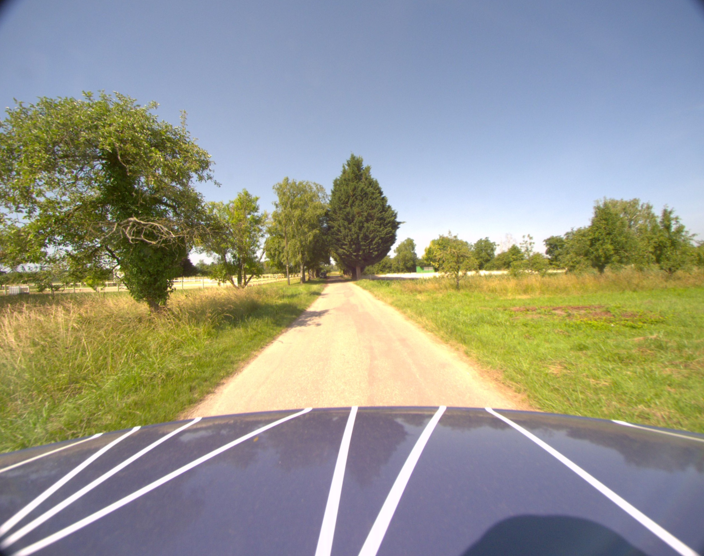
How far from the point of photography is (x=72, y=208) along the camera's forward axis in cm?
656

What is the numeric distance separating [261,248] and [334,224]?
2082cm

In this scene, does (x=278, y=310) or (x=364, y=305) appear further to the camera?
(x=364, y=305)

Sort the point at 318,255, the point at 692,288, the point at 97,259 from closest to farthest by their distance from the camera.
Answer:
1. the point at 97,259
2. the point at 692,288
3. the point at 318,255

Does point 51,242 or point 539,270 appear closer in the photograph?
point 51,242

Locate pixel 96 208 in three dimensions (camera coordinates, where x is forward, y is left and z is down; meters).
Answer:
(6.55, 6.34, -1.72)

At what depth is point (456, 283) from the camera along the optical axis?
1588cm

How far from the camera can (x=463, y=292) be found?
48.8 ft

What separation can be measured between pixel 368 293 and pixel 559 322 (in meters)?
12.9

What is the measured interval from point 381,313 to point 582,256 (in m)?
15.7

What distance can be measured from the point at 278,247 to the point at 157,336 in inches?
1289

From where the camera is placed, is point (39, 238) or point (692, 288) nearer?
point (39, 238)

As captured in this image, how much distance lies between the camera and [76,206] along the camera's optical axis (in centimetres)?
673

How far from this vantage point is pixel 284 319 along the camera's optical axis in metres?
9.12

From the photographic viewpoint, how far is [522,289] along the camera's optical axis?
1427 centimetres

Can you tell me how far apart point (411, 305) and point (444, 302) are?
2.38 meters

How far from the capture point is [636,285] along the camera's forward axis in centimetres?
1459

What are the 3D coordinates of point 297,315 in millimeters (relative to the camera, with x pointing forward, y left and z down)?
(10100, 2112, 1448)

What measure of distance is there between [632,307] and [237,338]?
13.4m

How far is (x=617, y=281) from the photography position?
1437cm

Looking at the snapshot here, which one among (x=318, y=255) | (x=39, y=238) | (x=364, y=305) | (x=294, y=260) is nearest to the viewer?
(x=39, y=238)

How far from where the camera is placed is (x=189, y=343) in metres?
5.87

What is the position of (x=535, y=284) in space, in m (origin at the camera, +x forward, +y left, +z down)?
(14.49, -10.33, 0.36)
